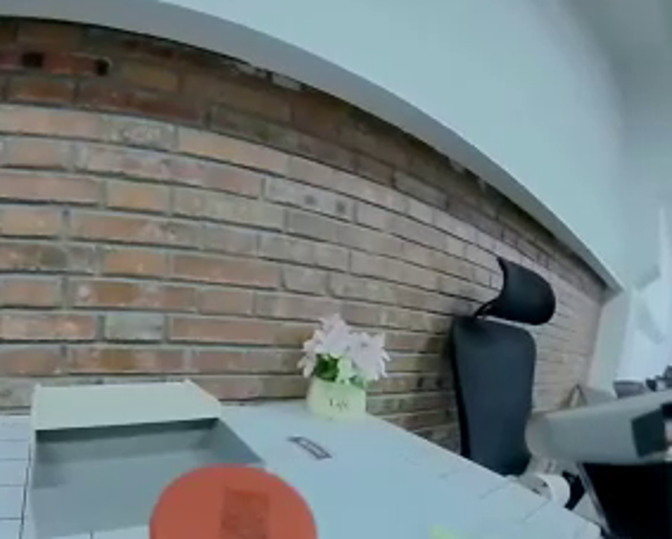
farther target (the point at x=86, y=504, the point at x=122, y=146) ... point at x=122, y=146
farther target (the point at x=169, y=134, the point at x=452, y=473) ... point at x=169, y=134
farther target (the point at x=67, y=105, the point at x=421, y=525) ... point at x=67, y=105
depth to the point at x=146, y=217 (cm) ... 58.5
